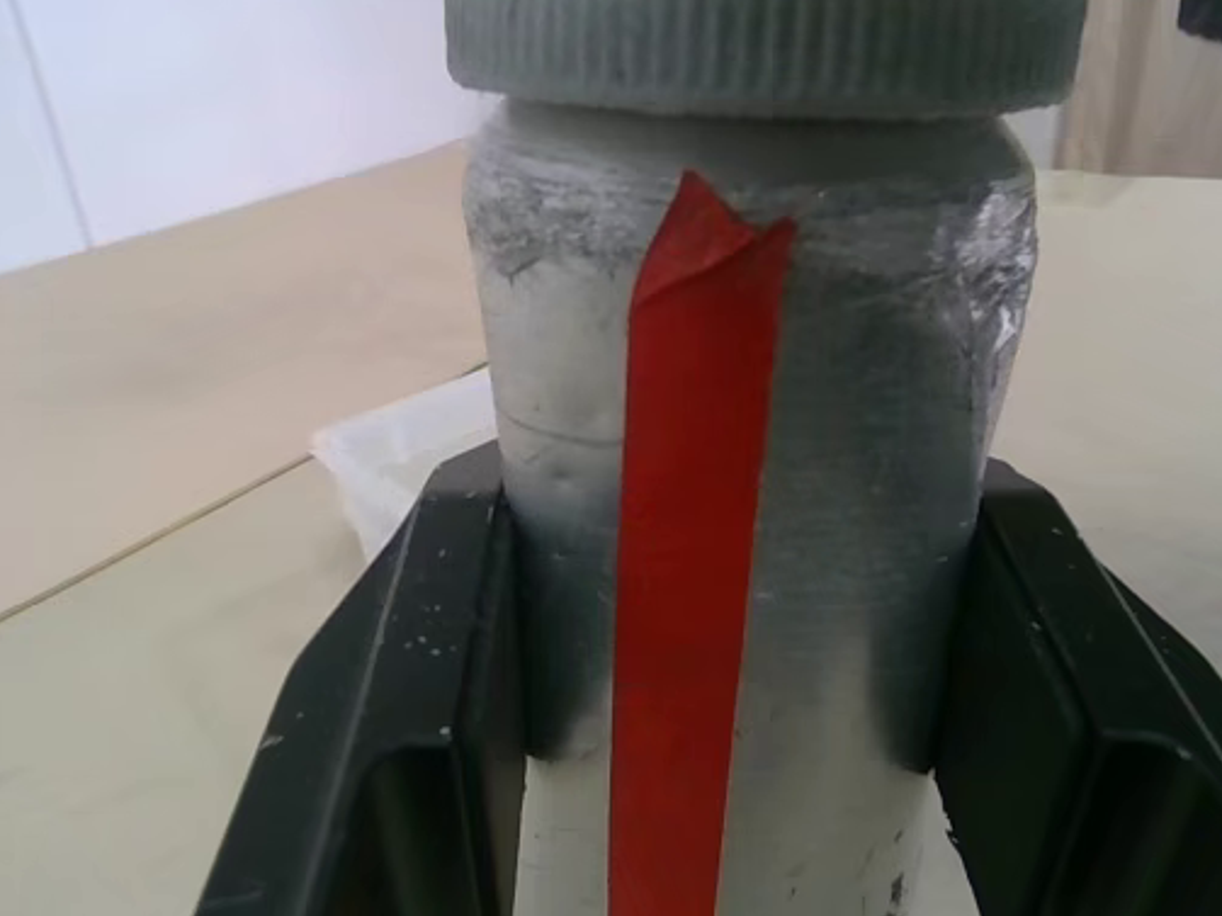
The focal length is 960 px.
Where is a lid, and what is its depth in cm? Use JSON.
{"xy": [766, 27], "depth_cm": 5.8}
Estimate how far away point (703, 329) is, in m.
0.062
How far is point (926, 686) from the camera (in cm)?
7.8
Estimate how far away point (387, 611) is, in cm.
6.7
